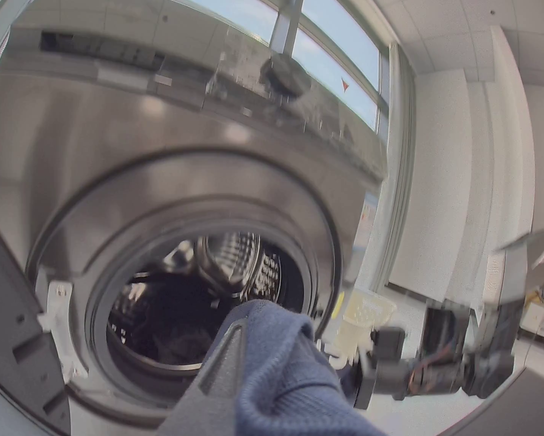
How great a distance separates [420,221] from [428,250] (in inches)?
13.17

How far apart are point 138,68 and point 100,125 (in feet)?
0.19

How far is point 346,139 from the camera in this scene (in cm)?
27.3

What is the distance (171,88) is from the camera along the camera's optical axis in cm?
13.5

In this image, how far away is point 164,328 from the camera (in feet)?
1.14

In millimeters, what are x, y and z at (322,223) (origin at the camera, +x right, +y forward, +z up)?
(76, 290, -8)

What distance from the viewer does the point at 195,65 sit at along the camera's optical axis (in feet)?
0.45

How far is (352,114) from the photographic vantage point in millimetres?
290

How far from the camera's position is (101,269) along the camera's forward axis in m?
0.14

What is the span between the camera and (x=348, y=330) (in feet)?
1.85

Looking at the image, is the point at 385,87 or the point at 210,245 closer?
the point at 210,245

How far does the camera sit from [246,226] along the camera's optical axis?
210 mm

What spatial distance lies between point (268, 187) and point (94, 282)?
0.674 ft

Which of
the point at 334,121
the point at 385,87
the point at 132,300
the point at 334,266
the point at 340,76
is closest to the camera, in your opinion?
the point at 334,121

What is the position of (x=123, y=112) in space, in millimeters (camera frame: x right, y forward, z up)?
(-117, 119, 86)

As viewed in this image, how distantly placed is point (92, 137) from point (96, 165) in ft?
0.08

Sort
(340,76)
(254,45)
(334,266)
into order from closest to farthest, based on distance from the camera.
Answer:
(254,45), (334,266), (340,76)

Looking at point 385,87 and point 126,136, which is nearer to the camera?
point 126,136

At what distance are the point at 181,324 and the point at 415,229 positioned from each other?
99.31 inches

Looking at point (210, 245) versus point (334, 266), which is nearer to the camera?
point (334, 266)

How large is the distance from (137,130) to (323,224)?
25.9 centimetres

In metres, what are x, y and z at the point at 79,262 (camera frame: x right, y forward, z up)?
(-0.168, 0.122, -0.040)

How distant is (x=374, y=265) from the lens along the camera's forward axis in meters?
1.74
